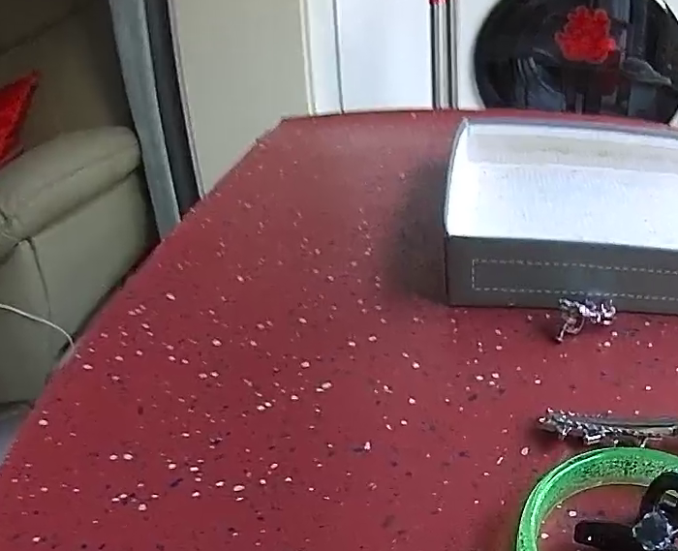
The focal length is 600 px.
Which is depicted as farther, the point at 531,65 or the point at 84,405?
the point at 531,65

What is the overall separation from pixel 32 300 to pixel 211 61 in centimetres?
54.3

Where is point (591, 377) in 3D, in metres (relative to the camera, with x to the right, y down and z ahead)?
(0.100, 0.039, 0.221)

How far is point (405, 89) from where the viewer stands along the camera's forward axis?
1.392m

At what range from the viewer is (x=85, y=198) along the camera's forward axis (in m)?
1.064

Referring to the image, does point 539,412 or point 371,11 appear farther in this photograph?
point 371,11

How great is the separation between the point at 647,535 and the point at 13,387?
1.144m

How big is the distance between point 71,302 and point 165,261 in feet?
2.606

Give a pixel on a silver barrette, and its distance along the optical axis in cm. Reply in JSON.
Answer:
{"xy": [626, 429], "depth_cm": 18.5}

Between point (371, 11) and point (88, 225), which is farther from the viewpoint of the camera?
point (371, 11)

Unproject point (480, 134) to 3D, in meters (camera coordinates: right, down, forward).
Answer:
(0.101, -0.110, 0.437)

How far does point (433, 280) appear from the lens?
11.90 inches

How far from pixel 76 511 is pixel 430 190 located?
301 millimetres

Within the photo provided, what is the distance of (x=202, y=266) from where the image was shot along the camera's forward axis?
0.362 metres

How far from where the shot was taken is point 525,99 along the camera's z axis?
4.319 feet

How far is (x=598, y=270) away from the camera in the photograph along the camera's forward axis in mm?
249

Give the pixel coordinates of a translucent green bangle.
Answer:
[532,544]

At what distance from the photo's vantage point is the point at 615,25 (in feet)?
3.856

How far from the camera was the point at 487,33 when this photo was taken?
4.143 feet
